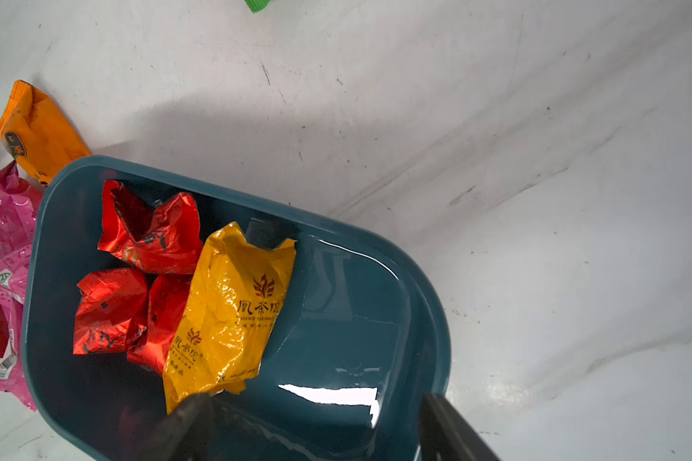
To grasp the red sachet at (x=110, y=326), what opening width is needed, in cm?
4.6 centimeters
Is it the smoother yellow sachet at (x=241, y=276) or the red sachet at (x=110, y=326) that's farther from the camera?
the red sachet
